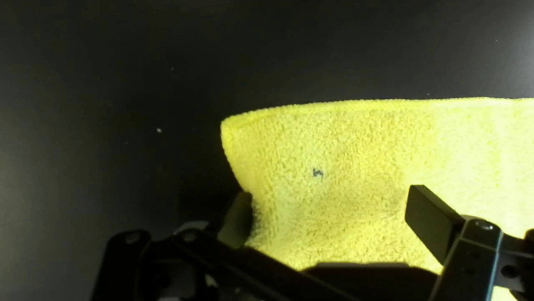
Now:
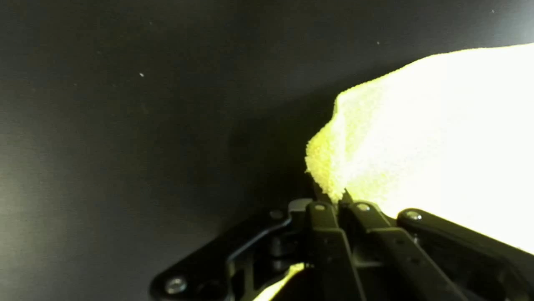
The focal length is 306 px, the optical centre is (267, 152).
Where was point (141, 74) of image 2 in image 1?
[156, 133]
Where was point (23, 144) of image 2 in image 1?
[13, 215]
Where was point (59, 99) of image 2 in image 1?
[58, 162]
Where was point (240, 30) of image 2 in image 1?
[273, 83]
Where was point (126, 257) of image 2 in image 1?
out of view
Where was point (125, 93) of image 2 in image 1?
[137, 155]
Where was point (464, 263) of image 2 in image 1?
on the gripper
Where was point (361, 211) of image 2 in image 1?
on the gripper
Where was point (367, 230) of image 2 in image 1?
on the gripper
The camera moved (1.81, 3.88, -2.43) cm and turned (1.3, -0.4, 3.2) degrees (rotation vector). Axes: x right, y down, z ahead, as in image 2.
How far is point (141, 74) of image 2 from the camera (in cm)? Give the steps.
Same point in image 1: (156, 133)
Lens distortion: small
With the camera's turn undone = (156, 133) rotated by (-1.3, 0.4, -3.2) degrees = (158, 146)
Disparity in y = 146 - 74 = 72 px
Pixels from centre = 146 - 152 = -6 px
Depth = (focal length · move down - pixels from centre · move ahead) / disparity = (306 · 3.88 - (-6) · (-2.43)) / 72 = (1187.28 - 14.58) / 72 = 1172.7 / 72 = 16.3 cm
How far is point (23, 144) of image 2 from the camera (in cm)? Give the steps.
Same point in image 1: (13, 215)
Lens distortion: small
With the camera's turn undone = (13, 215) rotated by (-1.3, 0.4, -3.2) degrees = (19, 236)
Disparity in y = 236 - 144 = 92 px
Pixels from centre = 236 - 152 = 84 px
Depth = (focal length · move down - pixels from centre · move ahead) / disparity = (306 · 3.88 - 84 · (-2.43)) / 92 = (1187.28 - (-204.12)) / 92 = 1391.4 / 92 = 15.1 cm
